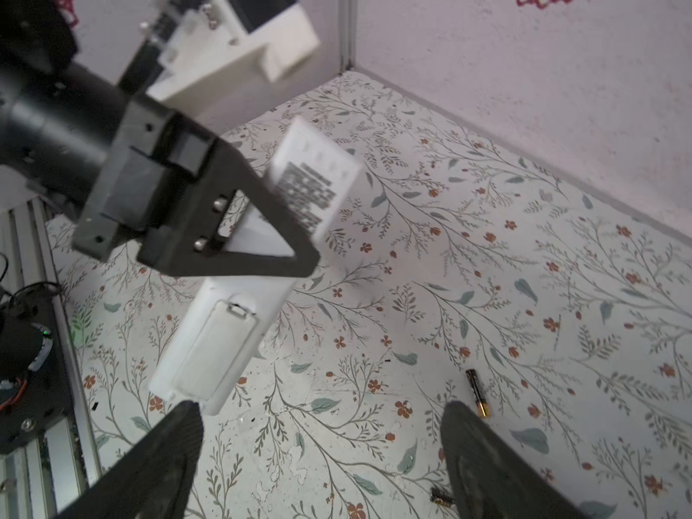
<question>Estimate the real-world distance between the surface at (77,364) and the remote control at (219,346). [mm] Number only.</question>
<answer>310</answer>
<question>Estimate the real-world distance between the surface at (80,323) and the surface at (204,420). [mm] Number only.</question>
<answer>224</answer>
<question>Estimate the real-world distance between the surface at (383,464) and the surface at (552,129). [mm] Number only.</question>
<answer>549</answer>
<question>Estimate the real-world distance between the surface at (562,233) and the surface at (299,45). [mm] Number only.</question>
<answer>443</answer>
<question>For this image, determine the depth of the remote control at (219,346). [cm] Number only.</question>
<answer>16.8</answer>
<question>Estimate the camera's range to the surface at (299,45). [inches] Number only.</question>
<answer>5.6</answer>
